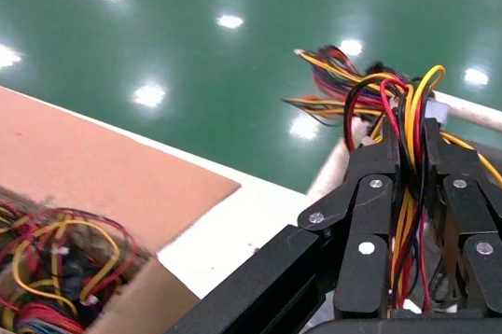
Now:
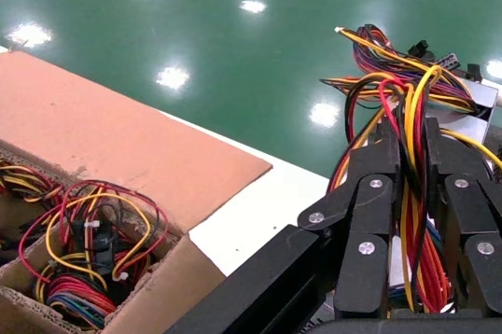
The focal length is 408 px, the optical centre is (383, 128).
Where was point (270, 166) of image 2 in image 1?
[238, 185]
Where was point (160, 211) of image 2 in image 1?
[128, 234]
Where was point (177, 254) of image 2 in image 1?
[146, 275]
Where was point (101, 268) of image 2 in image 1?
[69, 293]
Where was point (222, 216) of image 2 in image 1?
[190, 237]
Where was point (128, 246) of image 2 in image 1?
[97, 271]
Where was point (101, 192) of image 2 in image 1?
[69, 220]
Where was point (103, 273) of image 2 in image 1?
[72, 299]
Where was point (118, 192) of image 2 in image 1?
[86, 219]
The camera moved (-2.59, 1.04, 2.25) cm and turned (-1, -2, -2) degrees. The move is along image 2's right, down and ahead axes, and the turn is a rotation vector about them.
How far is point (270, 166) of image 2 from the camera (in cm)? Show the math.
Same point in image 1: (238, 185)
Lens distortion: small
With the camera's turn undone = (238, 185) rotated by (1, 2, 2) degrees = (252, 172)
Disparity in x = 252 − 270 = -18 px
Pixels from centre = 252 − 383 = -131 px
Depth = (focal length × move right − pixels from centre × move ahead) ÷ disparity = (408 × (-2.59) − (-131) × 2.25) ÷ (-18) = (-1056.72 − (-294.75)) ÷ (-18) = -761.97 ÷ (-18) = 42.3 cm
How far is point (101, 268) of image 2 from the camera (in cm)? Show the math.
Same point in image 1: (69, 293)
Lens distortion: small
With the camera's turn undone = (69, 293) rotated by (1, 2, 2) degrees = (88, 270)
Disparity in x = 88 − 101 = -13 px
Pixels from centre = 88 − 383 = -295 px
Depth = (focal length × move right − pixels from centre × move ahead) ÷ disparity = (408 × (-2.59) − (-295) × 2.25) ÷ (-13) = (-1056.72 − (-663.75)) ÷ (-13) = -392.97 ÷ (-13) = 30.2 cm
